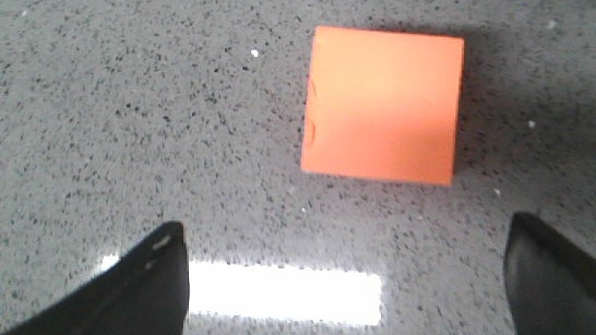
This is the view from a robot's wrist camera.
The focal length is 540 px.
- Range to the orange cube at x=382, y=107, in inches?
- About 8.5 inches from the camera.
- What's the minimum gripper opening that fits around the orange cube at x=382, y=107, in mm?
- About 61 millimeters, judging by the image.
